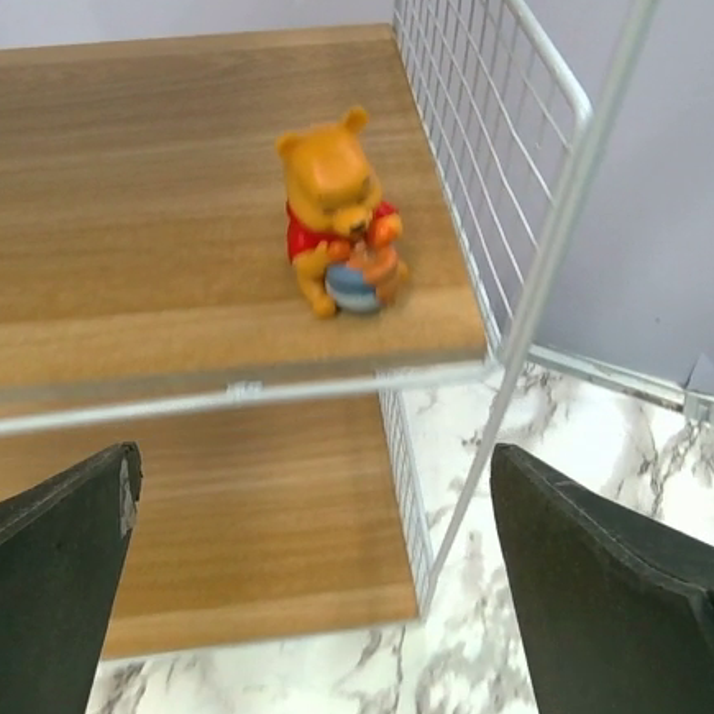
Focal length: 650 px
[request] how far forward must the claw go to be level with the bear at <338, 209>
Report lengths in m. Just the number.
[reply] 0.052
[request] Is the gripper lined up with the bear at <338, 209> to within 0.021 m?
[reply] No
